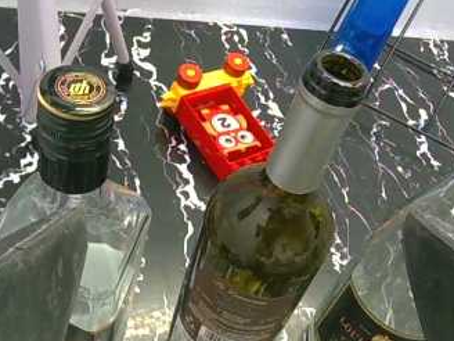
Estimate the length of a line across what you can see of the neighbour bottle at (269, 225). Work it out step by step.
Real span ≈ 7.0 cm
Edge pixels: (207, 205), (330, 245)
Apparent span = √((330 − 207)² + (245 − 205)²) = 129 px
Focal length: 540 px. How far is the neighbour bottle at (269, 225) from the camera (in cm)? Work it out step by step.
Depth = focal length × real span ÷ apparent span = 540 × 7.0 ÷ 129 = 29.3 cm
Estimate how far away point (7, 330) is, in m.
0.093
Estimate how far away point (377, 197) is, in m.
0.606
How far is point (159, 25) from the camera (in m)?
0.730
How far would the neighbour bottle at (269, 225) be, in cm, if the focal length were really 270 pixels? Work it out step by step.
Depth = focal length × real span ÷ apparent span = 270 × 7.0 ÷ 129 = 14.7 cm
